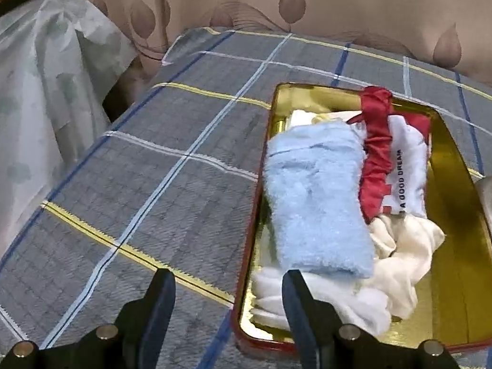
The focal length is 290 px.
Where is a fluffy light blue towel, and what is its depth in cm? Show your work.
Pixel: (313, 164)
Edges: (270, 207), (358, 198)
Apparent span = sqrt((358 - 270)**2 + (207 - 198)**2) = 88 px
Actual span ~ 5.7 cm
Distance = focal length * actual span / apparent span = 290 * 5.7 / 88 = 18.8 cm
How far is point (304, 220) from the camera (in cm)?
16.2
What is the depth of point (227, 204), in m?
0.24
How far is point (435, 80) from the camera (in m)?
0.36
